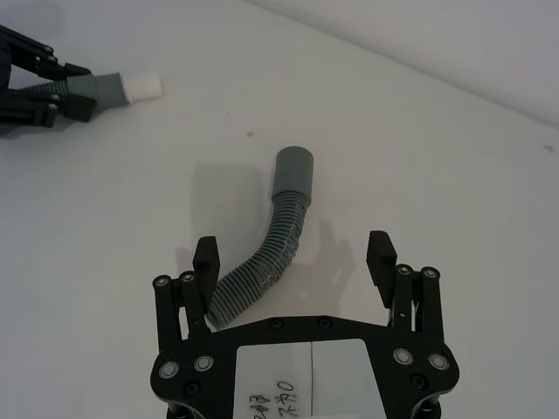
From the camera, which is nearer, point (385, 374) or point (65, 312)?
point (385, 374)

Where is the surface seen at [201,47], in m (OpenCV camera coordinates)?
(-0.067, -0.137, 0.288)

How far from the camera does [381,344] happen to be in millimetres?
108

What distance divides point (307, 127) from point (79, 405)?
22.1 cm

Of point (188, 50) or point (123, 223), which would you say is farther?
point (188, 50)

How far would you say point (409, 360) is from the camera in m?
0.103

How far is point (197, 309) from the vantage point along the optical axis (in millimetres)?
134

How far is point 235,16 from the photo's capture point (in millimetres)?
310

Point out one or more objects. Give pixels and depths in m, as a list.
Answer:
- pale table [454, 174]: 0.256 m

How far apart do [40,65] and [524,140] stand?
0.374m

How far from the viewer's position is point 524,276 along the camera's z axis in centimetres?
22.8

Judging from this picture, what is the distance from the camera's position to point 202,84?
270 millimetres

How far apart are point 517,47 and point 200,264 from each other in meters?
0.307

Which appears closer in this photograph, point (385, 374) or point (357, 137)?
point (385, 374)

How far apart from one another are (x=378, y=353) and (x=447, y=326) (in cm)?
12.4

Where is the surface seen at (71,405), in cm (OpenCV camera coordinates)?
(-10.5, 9.8, 17.0)

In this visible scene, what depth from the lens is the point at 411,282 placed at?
14.6cm

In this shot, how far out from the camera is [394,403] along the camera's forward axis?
92 millimetres
